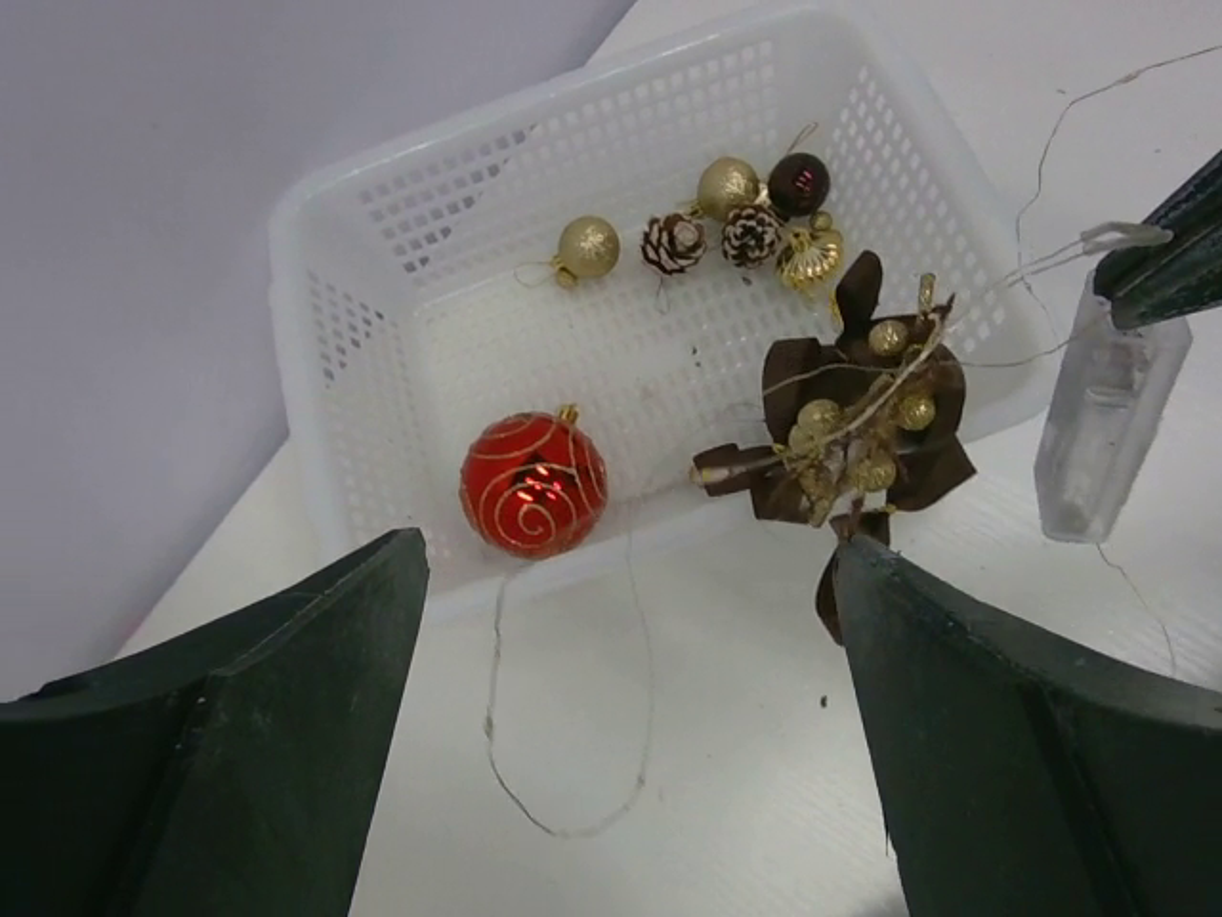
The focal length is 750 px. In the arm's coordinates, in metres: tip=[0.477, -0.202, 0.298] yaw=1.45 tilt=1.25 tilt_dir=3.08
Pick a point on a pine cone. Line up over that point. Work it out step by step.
Pine cone: pixel (673, 243)
Where the gripper would land: (720, 677)
Gap right in the image ≈ -0.014 m
Gap up in the image ≈ 0.244 m
Image right, in the arm's axes = (cos(yaw), sin(yaw)) = (cos(1.45), sin(1.45)) = (0.121, 0.993)
Image up, in the arm's axes = (-sin(yaw), cos(yaw)) = (-0.993, 0.121)
Move = gap right · image right + gap up · image up = -0.014 · (0.121, 0.993) + 0.244 · (-0.993, 0.121) = (-0.244, 0.016) m
Goal = tip + move = (0.477, -0.202) + (-0.244, 0.016) = (0.233, -0.186) m
Length of the move = √((-0.244)² + 0.016²) = 0.245 m
Lined up already (within 0.02 m)? 0.245 ≥ 0.02, so no
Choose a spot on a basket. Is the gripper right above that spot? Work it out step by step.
Basket: pixel (413, 339)
Where the gripper would land: (720, 677)
Gap right in the image ≈ -0.188 m
Gap up in the image ≈ 0.213 m
Image right, in the arm's axes = (cos(yaw), sin(yaw)) = (cos(1.45), sin(1.45)) = (0.121, 0.993)
Image up, in the arm's axes = (-sin(yaw), cos(yaw)) = (-0.993, 0.121)
Move = gap right · image right + gap up · image up = -0.188 · (0.121, 0.993) + 0.213 · (-0.993, 0.121) = (-0.234, -0.161) m
Goal = tip + move = (0.477, -0.202) + (-0.234, -0.161) = (0.243, -0.363) m
Length of the move = √((-0.234)² + (-0.161)²) = 0.284 m
Lined up (within 0.02 m)? 0.284 ≥ 0.02, so no
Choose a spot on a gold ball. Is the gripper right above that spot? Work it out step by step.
Gold ball: pixel (728, 186)
Where the gripper would land: (720, 677)
Gap right in the image ≈ 0.021 m
Gap up in the image ≈ 0.281 m
Image right, in the arm's axes = (cos(yaw), sin(yaw)) = (cos(1.45), sin(1.45)) = (0.121, 0.993)
Image up, in the arm's axes = (-sin(yaw), cos(yaw)) = (-0.993, 0.121)
Move = gap right · image right + gap up · image up = 0.021 · (0.121, 0.993) + 0.281 · (-0.993, 0.121) = (-0.276, 0.055) m
Goal = tip + move = (0.477, -0.202) + (-0.276, 0.055) = (0.201, -0.147) m
Length of the move = √((-0.276)² + 0.055²) = 0.281 m
Lined up (within 0.02 m)? 0.281 ≥ 0.02, so no
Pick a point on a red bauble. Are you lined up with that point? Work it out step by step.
Red bauble: pixel (531, 491)
Where the gripper would land: (720, 677)
Gap right in the image ≈ -0.082 m
Gap up in the image ≈ 0.082 m
Image right, in the arm's axes = (cos(yaw), sin(yaw)) = (cos(1.45), sin(1.45)) = (0.121, 0.993)
Image up, in the arm's axes = (-sin(yaw), cos(yaw)) = (-0.993, 0.121)
Move = gap right · image right + gap up · image up = -0.082 · (0.121, 0.993) + 0.082 · (-0.993, 0.121) = (-0.091, -0.072) m
Goal = tip + move = (0.477, -0.202) + (-0.091, -0.072) = (0.386, -0.274) m
Length of the move = √((-0.091)² + (-0.072)²) = 0.116 m
Lined up (within 0.02 m)? 0.116 ≥ 0.02, so no
